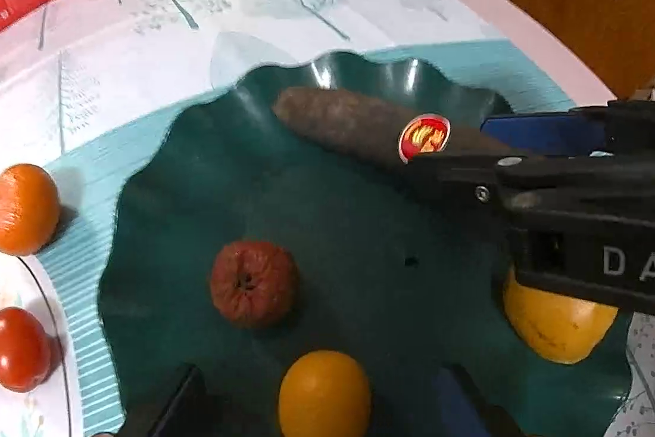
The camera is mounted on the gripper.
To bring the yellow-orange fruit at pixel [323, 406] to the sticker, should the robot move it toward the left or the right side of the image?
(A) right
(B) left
(A)

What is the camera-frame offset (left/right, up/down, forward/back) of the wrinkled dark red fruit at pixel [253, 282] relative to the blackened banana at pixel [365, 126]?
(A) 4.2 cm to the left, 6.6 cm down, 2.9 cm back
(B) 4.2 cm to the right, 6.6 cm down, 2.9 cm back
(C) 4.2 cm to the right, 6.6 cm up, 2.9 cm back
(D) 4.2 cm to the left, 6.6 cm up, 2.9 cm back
(A)

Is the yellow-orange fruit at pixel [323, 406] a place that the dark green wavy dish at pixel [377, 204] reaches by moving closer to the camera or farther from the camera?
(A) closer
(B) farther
(A)

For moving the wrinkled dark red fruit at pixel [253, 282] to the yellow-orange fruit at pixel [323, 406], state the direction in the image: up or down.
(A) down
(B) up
(A)

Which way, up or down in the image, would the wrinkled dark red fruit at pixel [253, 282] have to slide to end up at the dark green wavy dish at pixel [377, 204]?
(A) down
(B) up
(B)

